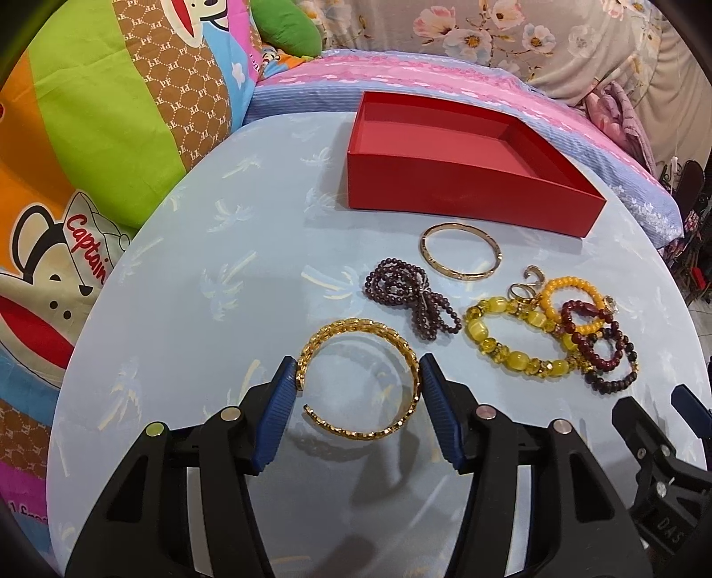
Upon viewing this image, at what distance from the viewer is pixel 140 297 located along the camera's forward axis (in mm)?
157

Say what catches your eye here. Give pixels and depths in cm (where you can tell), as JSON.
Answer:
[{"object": "gold coil bangle", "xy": [400, 355]}, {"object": "yellow bead bracelet", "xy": [511, 347]}, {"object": "purple bead string", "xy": [409, 302]}, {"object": "empty red box", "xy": [467, 186], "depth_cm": 18.3}, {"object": "plain gold bangle", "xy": [460, 251]}]

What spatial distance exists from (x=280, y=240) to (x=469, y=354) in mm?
146

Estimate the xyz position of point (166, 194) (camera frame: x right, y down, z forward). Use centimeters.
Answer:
(-22.3, -11.0, 25.1)

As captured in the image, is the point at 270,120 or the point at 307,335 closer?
the point at 307,335

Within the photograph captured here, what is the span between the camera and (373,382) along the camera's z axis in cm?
13.1

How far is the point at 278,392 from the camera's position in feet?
0.29

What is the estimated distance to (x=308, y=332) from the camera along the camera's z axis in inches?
5.79

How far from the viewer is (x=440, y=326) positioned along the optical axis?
0.486 ft

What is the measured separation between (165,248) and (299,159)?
167 millimetres

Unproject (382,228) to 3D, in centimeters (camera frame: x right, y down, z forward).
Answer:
(1.9, -4.4, 19.9)

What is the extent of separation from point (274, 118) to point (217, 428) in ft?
1.50

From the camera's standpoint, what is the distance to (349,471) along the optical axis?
103 millimetres

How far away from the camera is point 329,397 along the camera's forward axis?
4.94 inches

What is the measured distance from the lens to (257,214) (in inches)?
8.27

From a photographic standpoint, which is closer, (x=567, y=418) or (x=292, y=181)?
(x=567, y=418)

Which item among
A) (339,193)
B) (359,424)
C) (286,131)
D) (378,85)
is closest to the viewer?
(359,424)

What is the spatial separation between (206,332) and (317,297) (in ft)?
0.23
